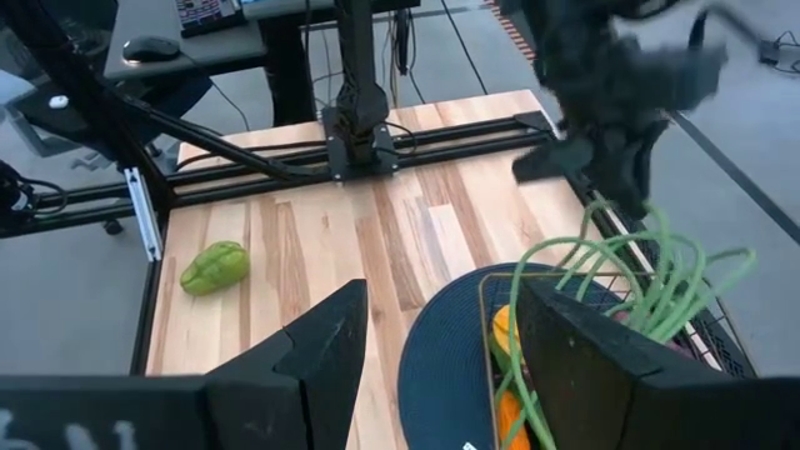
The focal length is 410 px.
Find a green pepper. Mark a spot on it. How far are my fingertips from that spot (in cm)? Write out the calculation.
Where the fingertips would meet: pixel (442, 296), depth ≈ 10.9 cm
Green pepper: pixel (218, 269), depth ≈ 61.1 cm
Ahead = object depth - fingertip depth = 61.1 - 10.9 = 50.2 cm
Right of the fingertips ≈ -28.8 cm
Down from the fingertips ≈ 4.5 cm
Straight-line distance = √(ahead² + right² + down²) = √(50.2² + (-28.8)² + 4.5²) = 58.0 cm
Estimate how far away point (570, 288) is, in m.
0.619
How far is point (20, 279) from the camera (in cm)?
159.7
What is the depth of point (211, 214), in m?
0.727
